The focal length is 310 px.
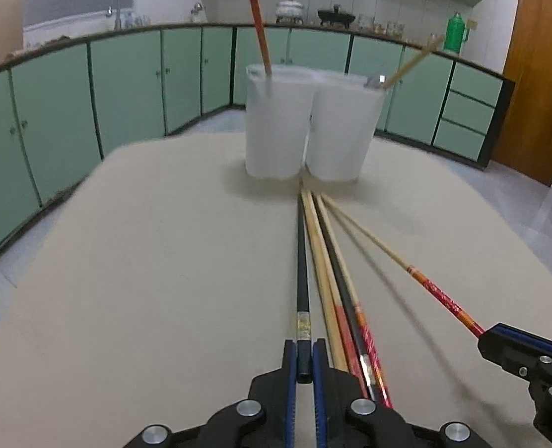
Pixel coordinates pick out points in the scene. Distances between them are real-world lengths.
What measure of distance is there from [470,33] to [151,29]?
2.353 metres

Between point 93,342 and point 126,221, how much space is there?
0.138 metres

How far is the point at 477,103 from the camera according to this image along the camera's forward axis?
1.677 meters

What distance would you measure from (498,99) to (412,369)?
7.400 feet

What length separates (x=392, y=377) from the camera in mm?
161

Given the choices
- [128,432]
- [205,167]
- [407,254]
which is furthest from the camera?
[205,167]

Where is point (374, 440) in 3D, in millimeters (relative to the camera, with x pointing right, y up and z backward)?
(23, -52, -57)

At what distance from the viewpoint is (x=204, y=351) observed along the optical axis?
17.4cm

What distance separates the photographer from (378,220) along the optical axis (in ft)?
0.984

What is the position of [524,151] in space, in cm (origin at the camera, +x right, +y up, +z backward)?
(223.5, 77.9, -205.1)

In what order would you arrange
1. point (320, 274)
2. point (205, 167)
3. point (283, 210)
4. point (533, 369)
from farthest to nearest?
point (205, 167) > point (283, 210) > point (320, 274) > point (533, 369)

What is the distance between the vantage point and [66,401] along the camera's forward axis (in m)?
0.131

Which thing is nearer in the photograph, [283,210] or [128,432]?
[128,432]

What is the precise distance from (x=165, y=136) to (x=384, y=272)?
1.913 m

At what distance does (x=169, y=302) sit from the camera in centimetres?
20.3

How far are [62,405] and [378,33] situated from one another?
2.445 meters

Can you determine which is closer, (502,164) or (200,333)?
(200,333)

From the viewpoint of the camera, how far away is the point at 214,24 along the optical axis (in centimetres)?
187.3

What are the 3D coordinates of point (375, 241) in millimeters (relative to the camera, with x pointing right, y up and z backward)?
(91, -15, -270)

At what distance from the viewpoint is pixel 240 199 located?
1.037 feet

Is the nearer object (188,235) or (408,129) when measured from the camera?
(188,235)

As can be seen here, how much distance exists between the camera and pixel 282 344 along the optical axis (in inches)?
7.12

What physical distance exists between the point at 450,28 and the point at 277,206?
7.181 ft
